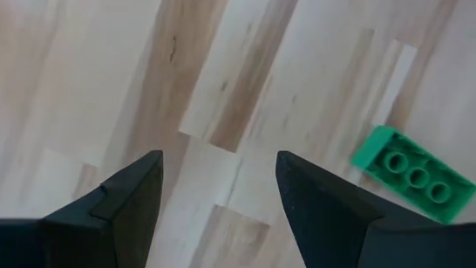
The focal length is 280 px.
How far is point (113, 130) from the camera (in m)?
0.206
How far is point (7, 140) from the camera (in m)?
0.211
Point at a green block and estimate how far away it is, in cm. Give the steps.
Position in the image: (390, 156)
Endpoints: (400, 194), (428, 153)
Span in pixels = √((428 - 400)² + (194 - 153)²) = 50 px
True span ≈ 3.1 cm
Distance from the camera = focal length · true span / span in pixels = 280 · 3.1 / 50 = 17.4 cm
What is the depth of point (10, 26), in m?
0.203
